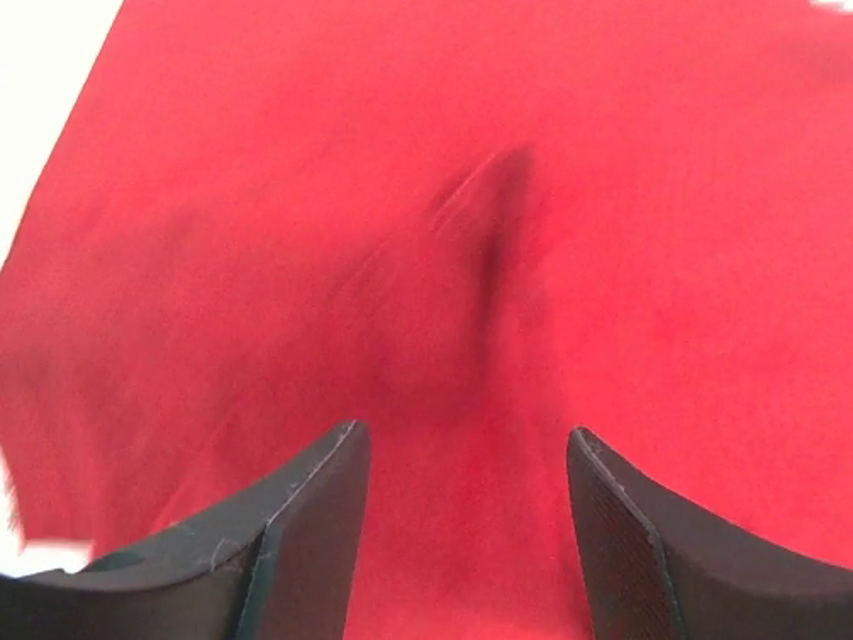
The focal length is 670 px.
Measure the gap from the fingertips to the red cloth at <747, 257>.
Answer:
124mm
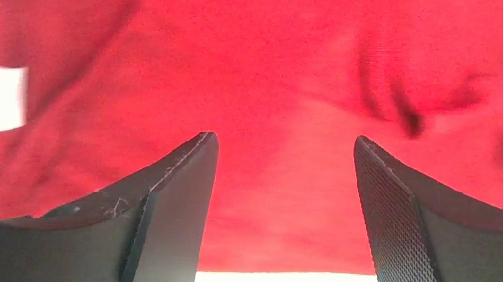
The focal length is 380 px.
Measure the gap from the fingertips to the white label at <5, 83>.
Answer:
116mm
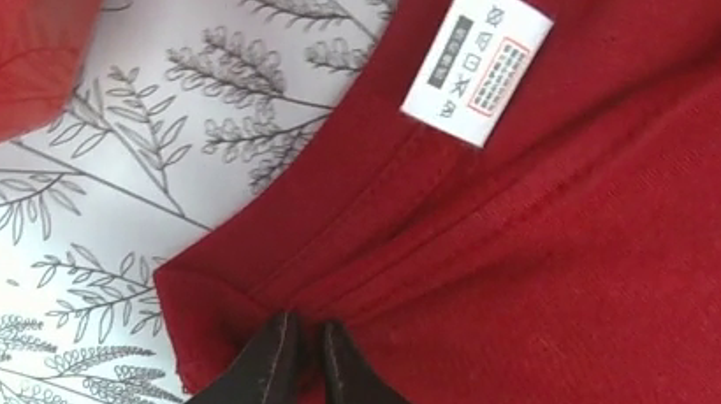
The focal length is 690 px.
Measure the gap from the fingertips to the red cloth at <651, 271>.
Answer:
72mm
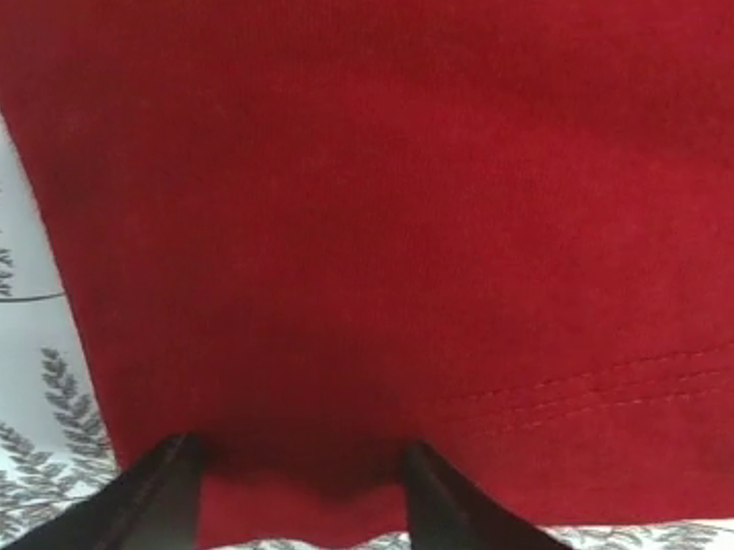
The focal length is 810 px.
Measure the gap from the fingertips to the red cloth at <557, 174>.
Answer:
68mm
